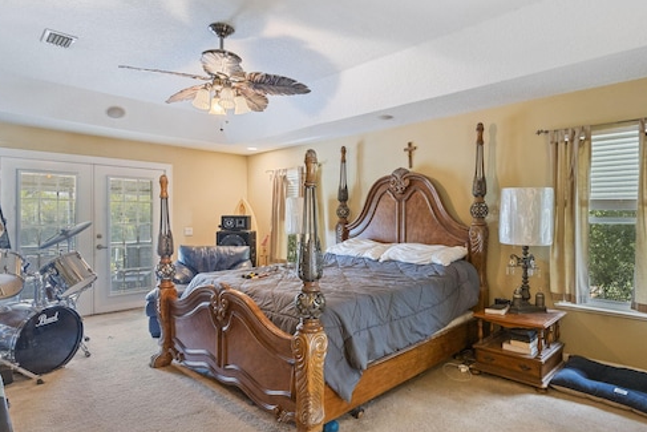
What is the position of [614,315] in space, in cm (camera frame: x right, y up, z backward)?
(243, -83, -293)

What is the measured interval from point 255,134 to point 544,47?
3.86 metres

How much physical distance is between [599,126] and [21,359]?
514cm

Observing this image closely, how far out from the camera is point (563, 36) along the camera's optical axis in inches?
102

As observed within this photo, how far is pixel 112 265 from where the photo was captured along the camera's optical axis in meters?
5.71

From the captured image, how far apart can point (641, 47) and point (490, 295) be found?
2.35 m

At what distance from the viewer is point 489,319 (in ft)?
10.0

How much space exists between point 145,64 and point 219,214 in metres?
3.17

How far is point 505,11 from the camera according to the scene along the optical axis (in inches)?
109

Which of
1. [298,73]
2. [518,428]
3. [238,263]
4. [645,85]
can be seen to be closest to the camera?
[518,428]

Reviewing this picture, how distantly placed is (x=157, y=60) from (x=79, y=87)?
1434 mm

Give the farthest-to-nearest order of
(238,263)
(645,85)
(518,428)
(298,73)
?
(238,263) → (298,73) → (645,85) → (518,428)

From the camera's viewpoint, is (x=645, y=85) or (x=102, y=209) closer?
(x=645, y=85)

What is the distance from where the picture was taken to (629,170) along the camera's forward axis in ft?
9.59

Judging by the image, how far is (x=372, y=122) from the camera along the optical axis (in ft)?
14.7

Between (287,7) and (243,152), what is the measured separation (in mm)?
4098

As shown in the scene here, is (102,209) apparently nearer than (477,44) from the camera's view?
No

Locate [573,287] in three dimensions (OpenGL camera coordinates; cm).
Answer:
(216, -62, -308)

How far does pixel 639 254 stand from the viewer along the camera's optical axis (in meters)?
2.76

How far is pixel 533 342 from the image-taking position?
2849 mm

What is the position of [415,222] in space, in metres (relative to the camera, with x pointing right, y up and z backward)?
(1.05, -0.08, -4.24)

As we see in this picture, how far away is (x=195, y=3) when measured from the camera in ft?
9.37

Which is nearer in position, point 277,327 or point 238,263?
point 277,327
